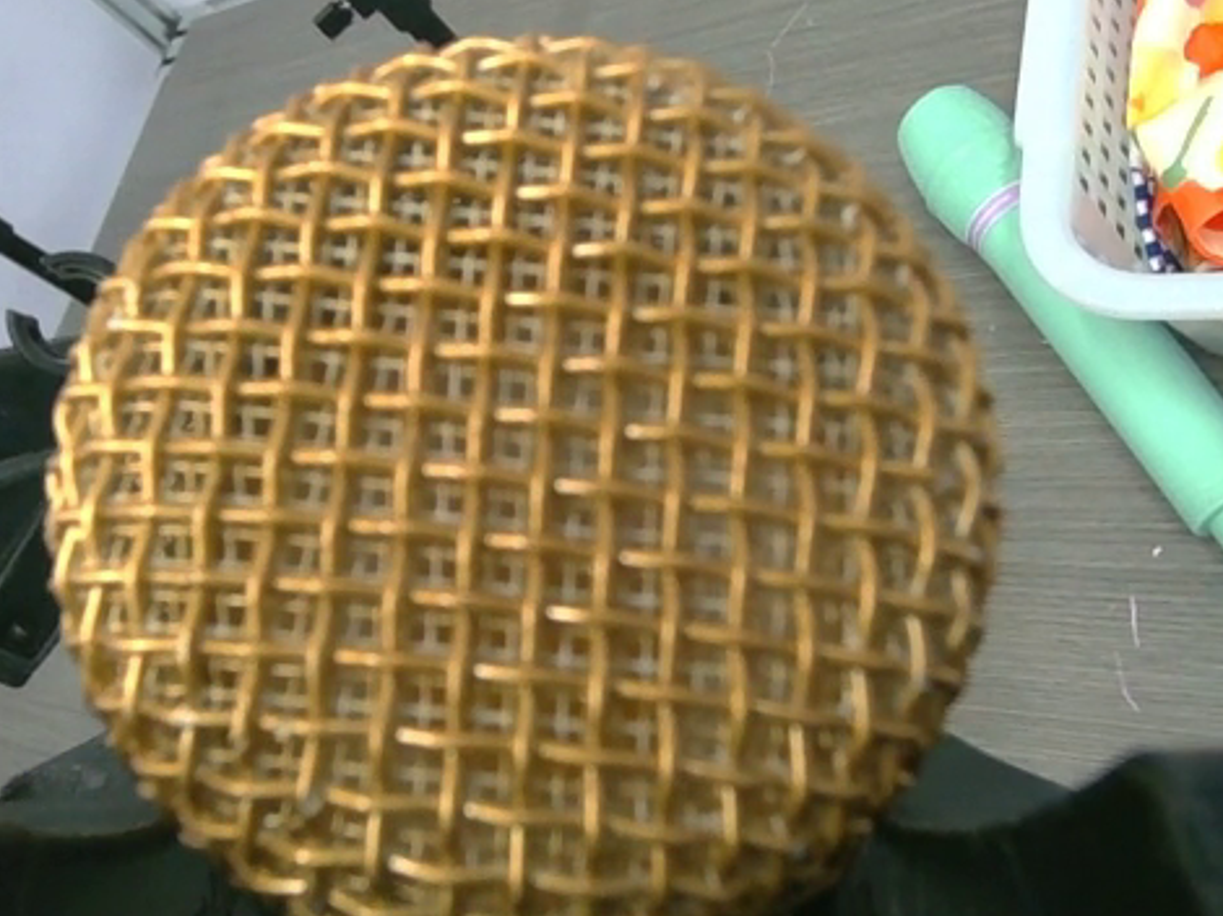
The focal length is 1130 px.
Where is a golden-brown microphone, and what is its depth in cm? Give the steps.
Location: (521, 469)
Edges: (145, 226), (902, 787)
Size in pixels = √((902 − 145)² + (787 − 226)²) = 942 px
Physical size ≈ 5.4 cm
Distance = focal length × physical size / size in pixels = 1130 × 5.4 / 942 = 6.5 cm
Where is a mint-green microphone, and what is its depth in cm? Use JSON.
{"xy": [1219, 477], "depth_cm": 34.3}
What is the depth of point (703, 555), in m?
0.061
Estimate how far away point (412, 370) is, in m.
0.062
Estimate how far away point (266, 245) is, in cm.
6.5
